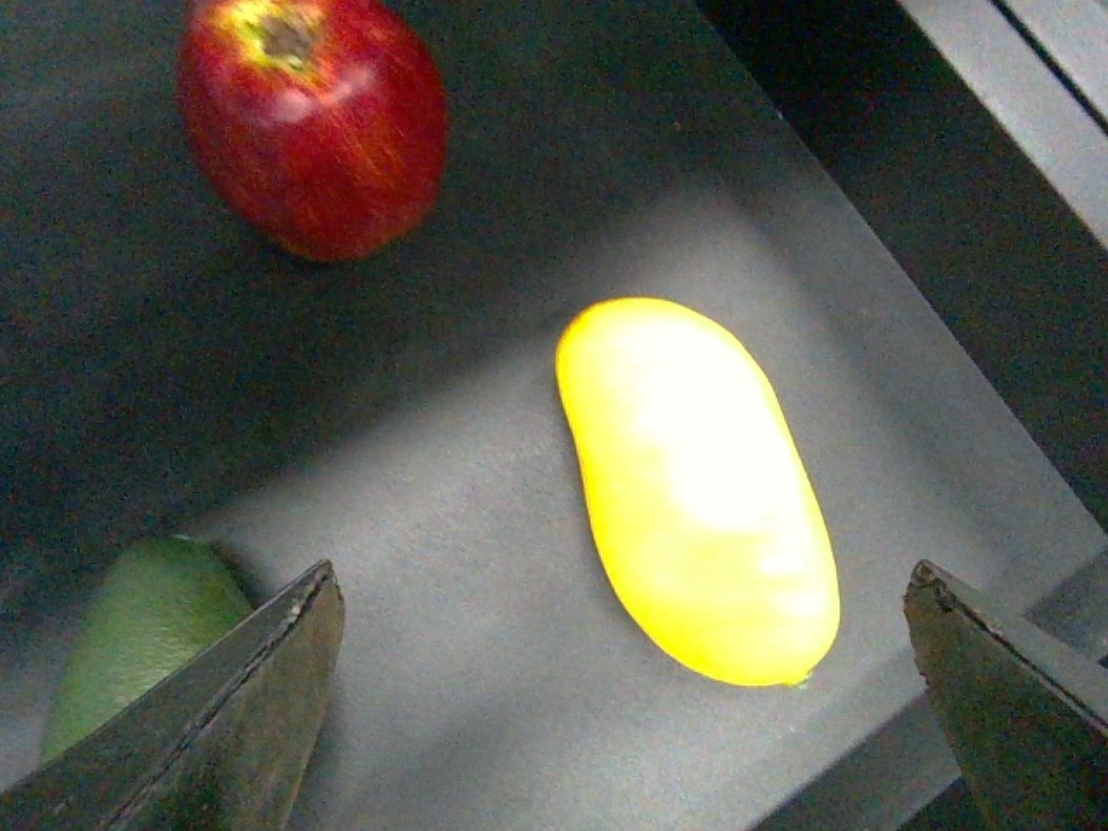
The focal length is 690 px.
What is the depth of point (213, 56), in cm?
16.5
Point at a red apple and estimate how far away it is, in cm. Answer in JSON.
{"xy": [314, 99], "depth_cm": 16.6}
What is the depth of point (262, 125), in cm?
16.6
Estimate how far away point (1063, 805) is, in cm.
7.2
